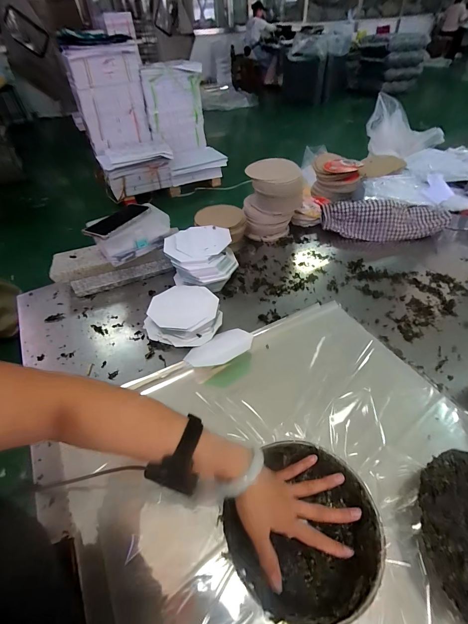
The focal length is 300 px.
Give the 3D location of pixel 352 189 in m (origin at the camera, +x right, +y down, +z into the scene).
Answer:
(0.412, -0.427, 1.028)

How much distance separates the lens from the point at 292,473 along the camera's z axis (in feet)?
1.348

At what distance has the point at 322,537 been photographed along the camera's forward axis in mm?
360

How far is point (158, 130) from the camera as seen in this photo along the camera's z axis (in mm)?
2433

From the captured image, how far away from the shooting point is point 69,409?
31.0cm

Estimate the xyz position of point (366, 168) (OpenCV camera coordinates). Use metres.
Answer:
(0.484, -0.524, 1.080)

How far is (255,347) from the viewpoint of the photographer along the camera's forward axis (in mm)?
598

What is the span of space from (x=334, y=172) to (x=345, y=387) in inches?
31.23

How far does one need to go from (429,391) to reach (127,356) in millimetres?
583

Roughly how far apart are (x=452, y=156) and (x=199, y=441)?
1.709 metres

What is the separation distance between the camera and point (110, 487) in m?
0.453

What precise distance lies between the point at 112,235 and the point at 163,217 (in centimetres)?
14.3

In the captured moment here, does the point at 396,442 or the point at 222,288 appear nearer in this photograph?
the point at 396,442

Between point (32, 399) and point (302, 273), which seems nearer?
point (32, 399)

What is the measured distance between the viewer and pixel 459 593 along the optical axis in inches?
12.43

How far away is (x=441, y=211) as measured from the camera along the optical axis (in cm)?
89.5

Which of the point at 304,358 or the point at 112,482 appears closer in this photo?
the point at 112,482

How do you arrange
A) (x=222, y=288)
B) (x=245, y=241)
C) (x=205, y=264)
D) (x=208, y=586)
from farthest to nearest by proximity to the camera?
1. (x=245, y=241)
2. (x=222, y=288)
3. (x=205, y=264)
4. (x=208, y=586)

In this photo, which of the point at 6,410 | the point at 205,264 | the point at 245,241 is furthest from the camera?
the point at 245,241

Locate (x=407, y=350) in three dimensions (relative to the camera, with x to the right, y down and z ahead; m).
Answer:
(0.363, 0.080, 0.619)

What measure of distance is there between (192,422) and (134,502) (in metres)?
0.168

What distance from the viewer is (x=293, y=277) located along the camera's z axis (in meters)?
0.799

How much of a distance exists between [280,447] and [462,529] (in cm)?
23.0
